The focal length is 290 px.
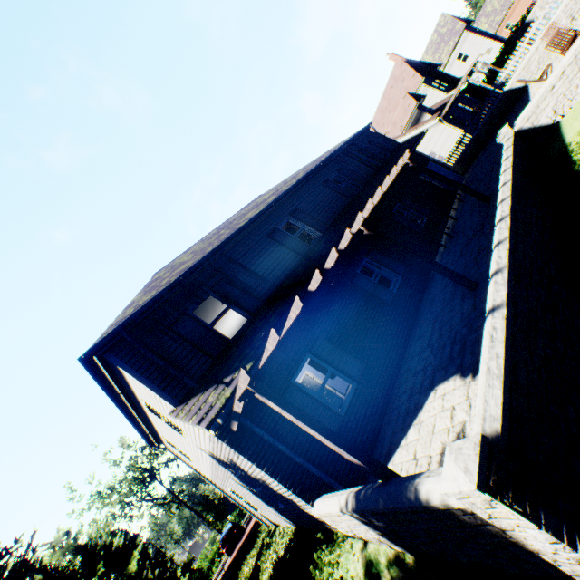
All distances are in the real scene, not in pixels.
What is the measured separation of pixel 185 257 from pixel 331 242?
677cm

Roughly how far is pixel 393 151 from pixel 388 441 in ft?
56.0

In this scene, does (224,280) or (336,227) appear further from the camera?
(336,227)

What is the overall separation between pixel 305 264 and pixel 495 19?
7203cm

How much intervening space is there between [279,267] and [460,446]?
8.15 m

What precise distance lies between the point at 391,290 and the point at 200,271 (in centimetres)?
669

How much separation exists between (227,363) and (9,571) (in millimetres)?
11019

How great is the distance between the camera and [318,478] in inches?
254

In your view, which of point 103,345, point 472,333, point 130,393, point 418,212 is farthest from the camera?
point 418,212

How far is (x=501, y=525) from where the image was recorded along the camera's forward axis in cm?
233

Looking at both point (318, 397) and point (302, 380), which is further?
point (302, 380)

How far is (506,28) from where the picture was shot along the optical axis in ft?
187

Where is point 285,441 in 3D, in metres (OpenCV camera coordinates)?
(-0.10, 3.54, 6.77)

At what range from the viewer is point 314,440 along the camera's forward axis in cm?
691

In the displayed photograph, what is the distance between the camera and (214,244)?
10.8 m

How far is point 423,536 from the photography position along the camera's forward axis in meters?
3.59

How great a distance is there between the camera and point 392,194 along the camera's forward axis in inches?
589

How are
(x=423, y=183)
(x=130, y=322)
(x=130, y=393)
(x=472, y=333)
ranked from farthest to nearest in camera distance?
1. (x=423, y=183)
2. (x=130, y=393)
3. (x=130, y=322)
4. (x=472, y=333)

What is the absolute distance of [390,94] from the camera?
117ft

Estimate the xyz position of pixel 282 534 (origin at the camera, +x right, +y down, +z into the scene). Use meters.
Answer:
(-0.27, 8.44, 10.02)

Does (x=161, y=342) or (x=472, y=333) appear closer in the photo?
(x=472, y=333)

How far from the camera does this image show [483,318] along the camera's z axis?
5590mm

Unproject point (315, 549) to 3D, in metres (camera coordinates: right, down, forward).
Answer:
(0.62, 6.23, 6.96)
